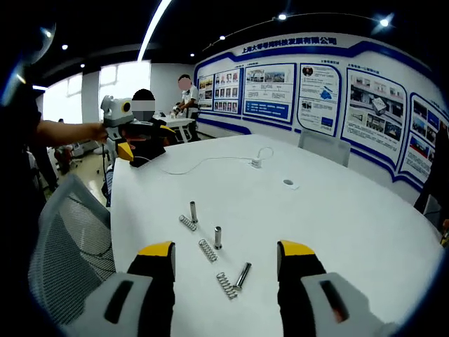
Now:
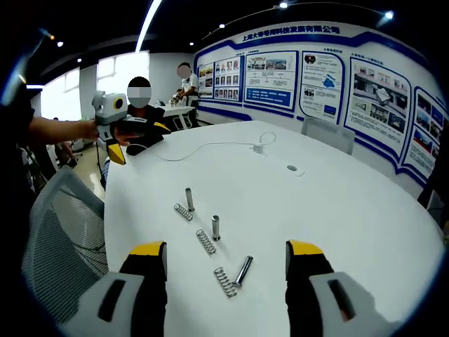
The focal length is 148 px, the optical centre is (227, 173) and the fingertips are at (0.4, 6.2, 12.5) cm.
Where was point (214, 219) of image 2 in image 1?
[216, 229]
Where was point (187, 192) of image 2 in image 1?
[191, 205]
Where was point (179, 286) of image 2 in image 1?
[184, 290]
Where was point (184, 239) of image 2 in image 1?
[188, 248]
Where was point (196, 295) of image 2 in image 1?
[200, 298]
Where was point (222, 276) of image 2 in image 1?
[224, 280]
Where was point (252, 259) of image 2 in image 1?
[251, 265]
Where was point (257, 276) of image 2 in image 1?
[256, 280]
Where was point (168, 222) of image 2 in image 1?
[174, 232]
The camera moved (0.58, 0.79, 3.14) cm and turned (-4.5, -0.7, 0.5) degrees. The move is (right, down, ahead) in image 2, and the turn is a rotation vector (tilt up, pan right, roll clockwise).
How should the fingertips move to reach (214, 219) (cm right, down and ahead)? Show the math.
In image 1: (216, 229)
Lens distortion: small
Without the rotation = (216, 229) rotated by (4.5, 0.7, -0.5) degrees = (219, 216)
Disparity in x = 219 - 214 = 5 px, too small to triangulate
Estimated depth ≈ 22.7 cm
Right of the camera ≈ -2.0 cm
Down from the camera ≈ 7.3 cm
From the fingertips = (right, down, depth) - fingertips = (-2.0, 7.3, 22.7) - (0.4, 6.2, 12.5) = (-2.4, 1.1, 10.2) cm
Would the fingertips close on that exact spot? no
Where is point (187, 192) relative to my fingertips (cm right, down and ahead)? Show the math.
In image 1: (191, 205)
Lens distortion: small
Without the rotation = (191, 205) rotated by (4.5, 0.7, -0.5) degrees = (194, 193)
Disparity in x = 194 - 187 = 7 px, too small to triangulate
Estimated depth ≈ 28.8 cm
Right of the camera ≈ -7.9 cm
Down from the camera ≈ 3.9 cm
From the fingertips = (right, down, depth) - fingertips = (-7.9, 3.9, 28.8) - (0.4, 6.2, 12.5) = (-8.3, -2.3, 16.3) cm
Would the fingertips close on that exact spot? no
